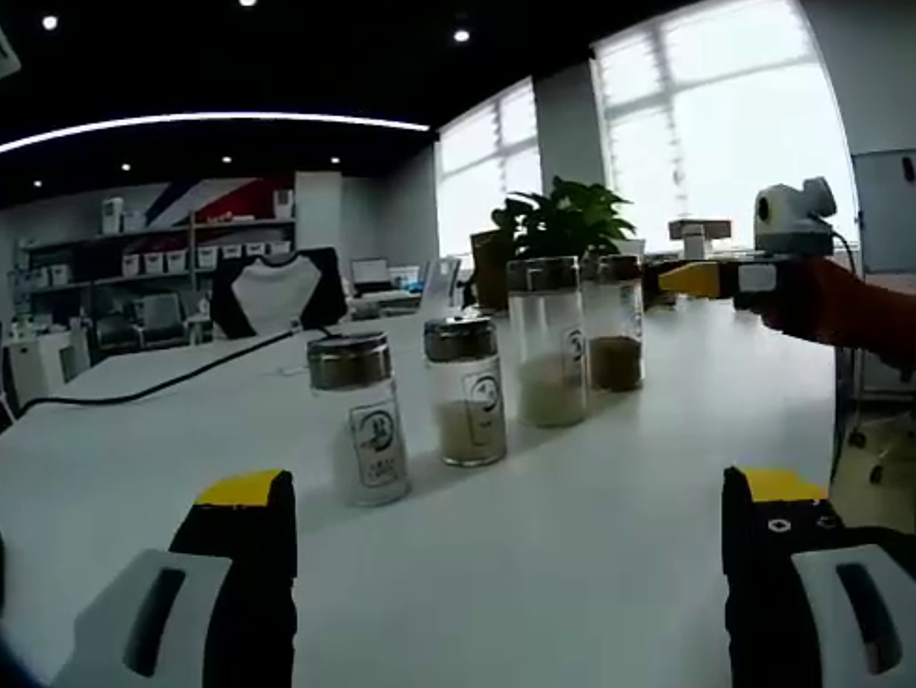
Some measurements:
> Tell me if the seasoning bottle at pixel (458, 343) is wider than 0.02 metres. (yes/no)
Yes
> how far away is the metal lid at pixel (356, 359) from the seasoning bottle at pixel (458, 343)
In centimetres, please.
Approximately 6.3 centimetres
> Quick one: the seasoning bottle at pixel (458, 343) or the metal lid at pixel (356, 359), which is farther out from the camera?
The seasoning bottle
